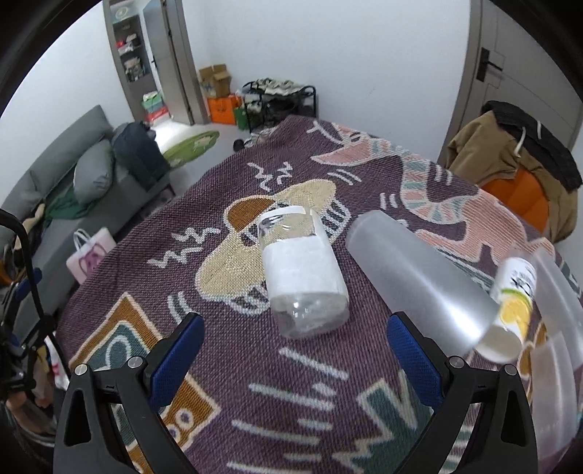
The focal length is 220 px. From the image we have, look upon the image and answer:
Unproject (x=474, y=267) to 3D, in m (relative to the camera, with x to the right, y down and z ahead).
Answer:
(0.230, 0.021, 0.219)

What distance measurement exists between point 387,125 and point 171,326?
5.582ft

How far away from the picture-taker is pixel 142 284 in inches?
9.03

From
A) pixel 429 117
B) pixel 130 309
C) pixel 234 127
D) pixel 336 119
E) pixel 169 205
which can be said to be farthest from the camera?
pixel 234 127

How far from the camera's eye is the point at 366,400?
0.157m

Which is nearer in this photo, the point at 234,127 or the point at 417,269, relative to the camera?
the point at 417,269

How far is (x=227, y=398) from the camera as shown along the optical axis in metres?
0.162

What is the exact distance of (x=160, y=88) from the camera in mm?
2347

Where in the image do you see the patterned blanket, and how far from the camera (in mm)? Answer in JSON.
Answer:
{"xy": [237, 364], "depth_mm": 180}

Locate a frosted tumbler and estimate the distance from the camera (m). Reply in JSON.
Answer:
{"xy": [418, 276], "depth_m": 0.156}

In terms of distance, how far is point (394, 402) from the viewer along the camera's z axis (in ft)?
0.497

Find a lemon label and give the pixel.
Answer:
(514, 298)

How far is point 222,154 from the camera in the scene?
175.6 cm

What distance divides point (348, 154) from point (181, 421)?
1.363 ft

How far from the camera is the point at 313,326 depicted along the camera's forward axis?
0.161 metres

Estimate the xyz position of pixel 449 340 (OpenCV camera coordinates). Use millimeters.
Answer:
(108, 62, 120)

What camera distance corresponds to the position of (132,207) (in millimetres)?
1167

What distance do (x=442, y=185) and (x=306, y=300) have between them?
27.3 centimetres

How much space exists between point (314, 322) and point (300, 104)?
1.747 metres

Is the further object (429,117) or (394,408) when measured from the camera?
(429,117)
